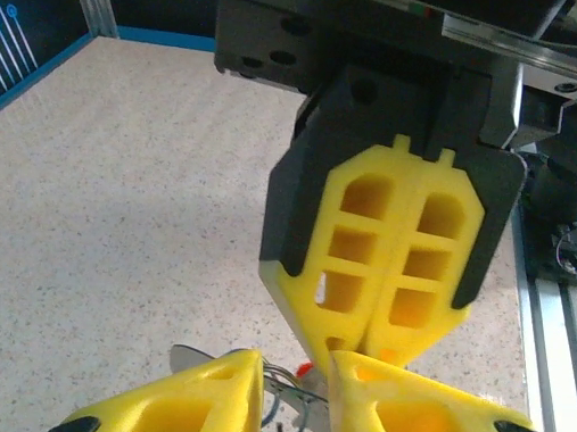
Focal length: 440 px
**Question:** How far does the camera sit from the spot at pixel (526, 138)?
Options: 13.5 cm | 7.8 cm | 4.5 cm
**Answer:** 13.5 cm

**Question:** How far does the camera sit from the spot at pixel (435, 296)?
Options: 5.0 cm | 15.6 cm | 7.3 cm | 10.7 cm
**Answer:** 10.7 cm

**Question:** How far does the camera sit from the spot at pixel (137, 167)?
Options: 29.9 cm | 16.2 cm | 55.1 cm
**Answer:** 55.1 cm

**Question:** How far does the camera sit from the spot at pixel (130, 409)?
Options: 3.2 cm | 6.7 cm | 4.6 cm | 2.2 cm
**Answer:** 6.7 cm

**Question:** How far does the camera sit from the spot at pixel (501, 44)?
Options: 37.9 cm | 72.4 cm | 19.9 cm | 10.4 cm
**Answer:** 10.4 cm

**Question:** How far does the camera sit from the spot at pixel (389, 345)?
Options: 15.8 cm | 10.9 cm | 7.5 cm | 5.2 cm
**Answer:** 10.9 cm

